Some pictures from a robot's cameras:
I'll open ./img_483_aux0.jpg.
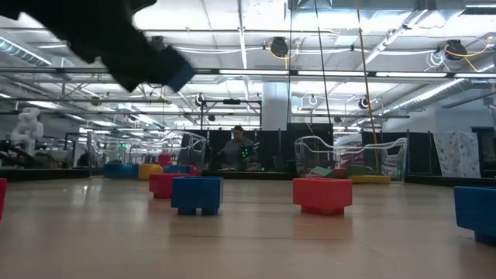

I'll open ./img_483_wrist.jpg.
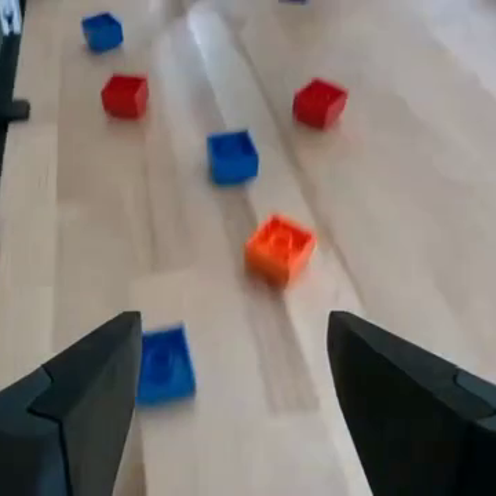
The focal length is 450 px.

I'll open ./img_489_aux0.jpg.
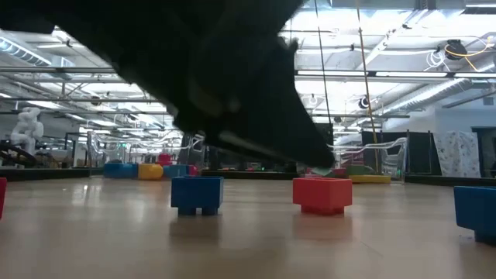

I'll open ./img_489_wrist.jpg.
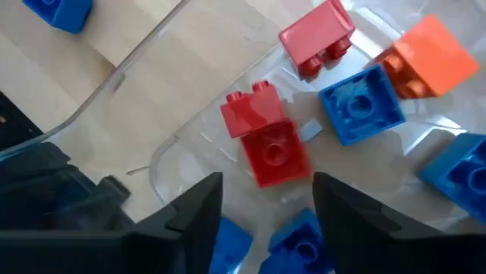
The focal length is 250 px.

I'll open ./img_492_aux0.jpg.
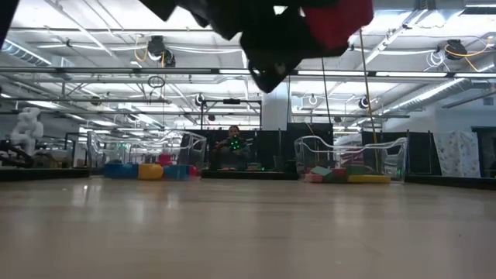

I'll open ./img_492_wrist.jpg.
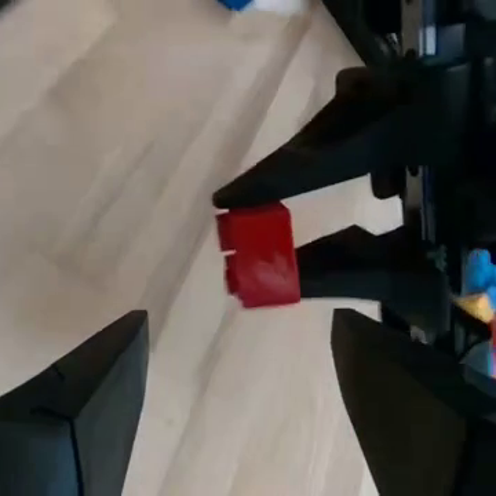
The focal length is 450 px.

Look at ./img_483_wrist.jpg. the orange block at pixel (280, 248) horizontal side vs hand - right
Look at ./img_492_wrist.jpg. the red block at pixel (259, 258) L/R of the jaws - right
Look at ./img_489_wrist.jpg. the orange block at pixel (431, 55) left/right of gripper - right
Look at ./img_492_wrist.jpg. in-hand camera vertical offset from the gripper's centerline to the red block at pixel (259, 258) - up by 0.002 m
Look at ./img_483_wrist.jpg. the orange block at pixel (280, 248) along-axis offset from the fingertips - 0.156 m
